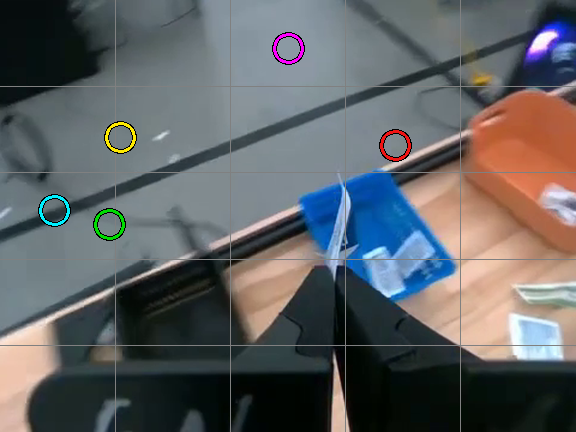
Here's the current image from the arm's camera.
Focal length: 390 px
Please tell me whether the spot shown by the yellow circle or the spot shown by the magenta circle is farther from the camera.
spot shown by the magenta circle
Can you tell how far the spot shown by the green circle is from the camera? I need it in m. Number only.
1.54
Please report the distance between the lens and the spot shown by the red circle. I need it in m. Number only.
1.73
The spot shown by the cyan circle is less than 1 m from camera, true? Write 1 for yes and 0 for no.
0
